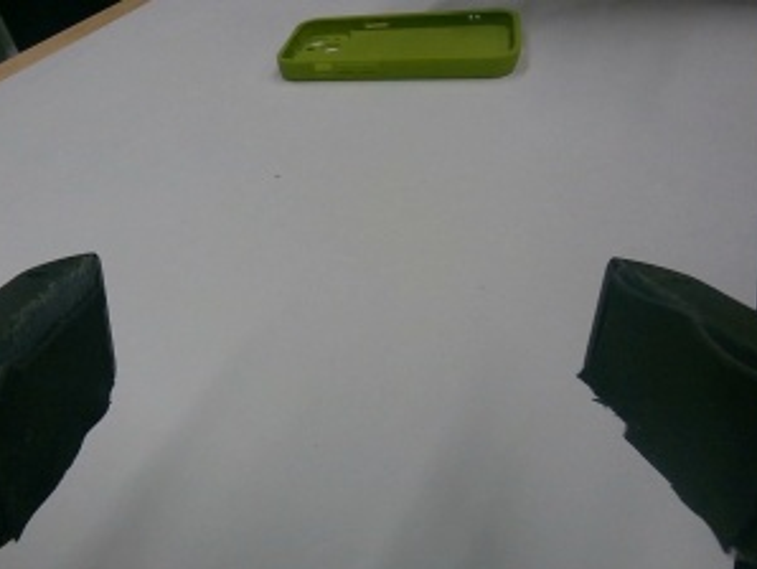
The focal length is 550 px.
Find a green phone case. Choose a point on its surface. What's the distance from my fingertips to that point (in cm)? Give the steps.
Where the fingertips would meet: pixel (361, 315), depth ≈ 11.2 cm
Green phone case: pixel (433, 57), depth ≈ 36.6 cm
Ahead = object depth - fingertip depth = 36.6 - 11.2 = 25.4 cm
Right of the fingertips ≈ 7.1 cm
Down from the fingertips ≈ -16.8 cm
Distance = √(ahead² + right² + down²) = √(25.4² + 7.1² + (-16.8)²) = 31.3 cm
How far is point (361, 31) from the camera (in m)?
0.41
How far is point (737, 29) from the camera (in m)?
0.35
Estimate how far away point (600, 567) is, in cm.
14.0
